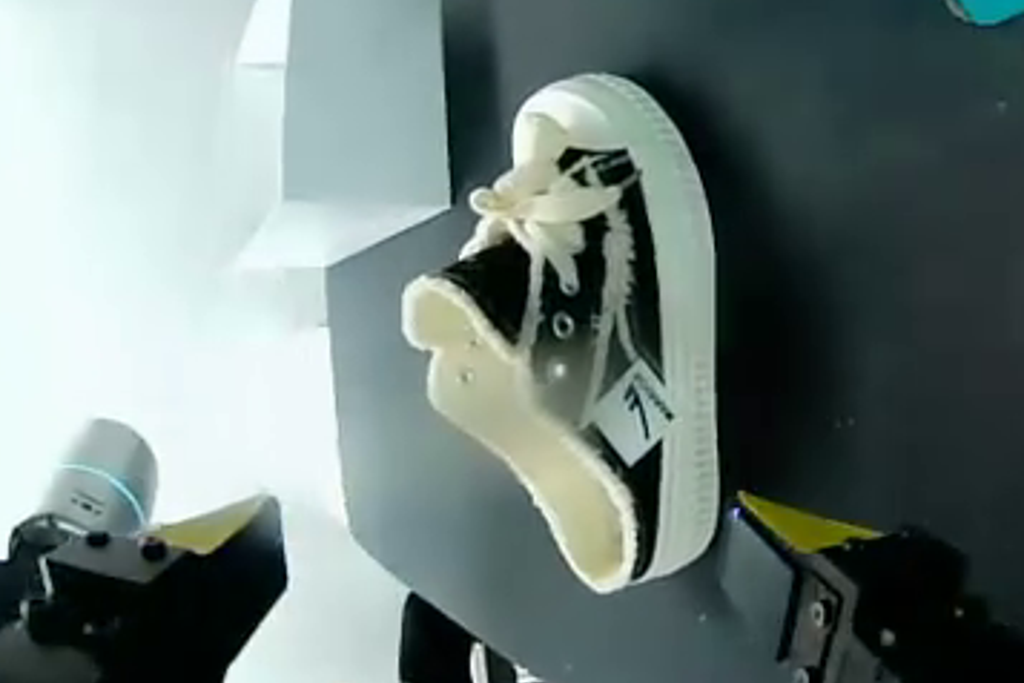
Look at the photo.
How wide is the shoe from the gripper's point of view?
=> Roughly 0.140m.
